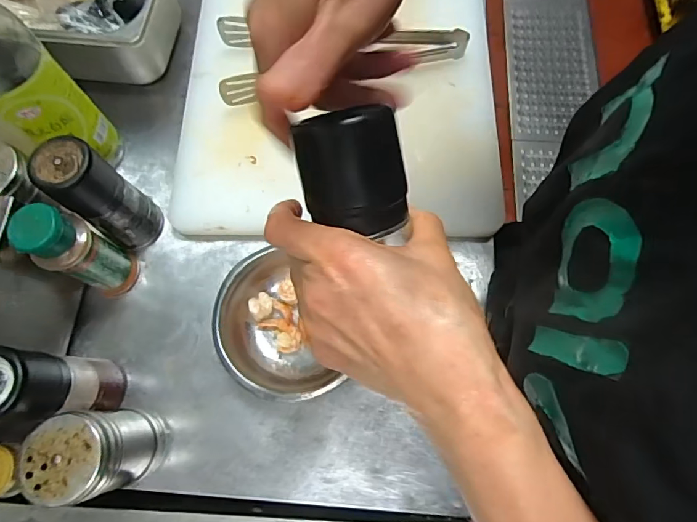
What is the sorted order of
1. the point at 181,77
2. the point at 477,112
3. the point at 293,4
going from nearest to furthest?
the point at 293,4
the point at 477,112
the point at 181,77

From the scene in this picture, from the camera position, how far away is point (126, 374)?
0.425 m

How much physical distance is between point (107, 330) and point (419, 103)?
1.313 feet

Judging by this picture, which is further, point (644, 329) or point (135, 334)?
point (135, 334)

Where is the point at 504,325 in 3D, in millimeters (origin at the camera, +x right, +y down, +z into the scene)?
(130, 54, 368)

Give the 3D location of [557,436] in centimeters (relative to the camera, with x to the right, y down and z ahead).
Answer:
(9.7, 8.2, 20.5)

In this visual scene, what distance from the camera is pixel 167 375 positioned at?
425 mm

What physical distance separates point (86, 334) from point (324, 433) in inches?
9.99

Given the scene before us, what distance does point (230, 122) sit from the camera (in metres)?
0.488

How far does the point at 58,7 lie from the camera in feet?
1.690

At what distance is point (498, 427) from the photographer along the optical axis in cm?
17.5

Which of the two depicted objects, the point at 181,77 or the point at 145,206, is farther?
the point at 181,77

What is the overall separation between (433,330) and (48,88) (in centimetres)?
40.8

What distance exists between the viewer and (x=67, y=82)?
1.330 feet

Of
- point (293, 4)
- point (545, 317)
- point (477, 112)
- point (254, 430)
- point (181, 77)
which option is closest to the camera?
point (293, 4)

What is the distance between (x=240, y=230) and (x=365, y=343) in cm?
30.0

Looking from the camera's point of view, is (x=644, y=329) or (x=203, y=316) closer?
(x=644, y=329)

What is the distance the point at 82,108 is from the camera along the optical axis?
42.4 centimetres

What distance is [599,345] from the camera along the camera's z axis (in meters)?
0.189

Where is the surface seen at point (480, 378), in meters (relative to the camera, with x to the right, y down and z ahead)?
(0.053, 0.047, 0.177)

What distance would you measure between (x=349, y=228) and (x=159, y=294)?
1.045ft

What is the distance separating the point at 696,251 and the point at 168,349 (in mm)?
415

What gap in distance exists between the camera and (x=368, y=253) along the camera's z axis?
0.631 feet
